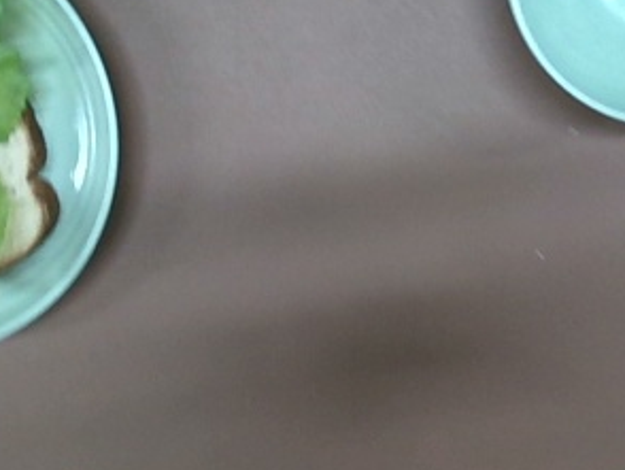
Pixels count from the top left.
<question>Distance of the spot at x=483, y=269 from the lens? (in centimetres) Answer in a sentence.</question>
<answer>The picture puts the spot at x=483, y=269 at a depth of 39.1 centimetres.</answer>
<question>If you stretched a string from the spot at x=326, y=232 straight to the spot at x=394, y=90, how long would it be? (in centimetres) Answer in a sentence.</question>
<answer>The straight-line distance between the spot at x=326, y=232 and the spot at x=394, y=90 is 7.5 centimetres.</answer>
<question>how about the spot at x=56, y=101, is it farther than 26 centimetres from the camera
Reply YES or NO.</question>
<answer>YES</answer>
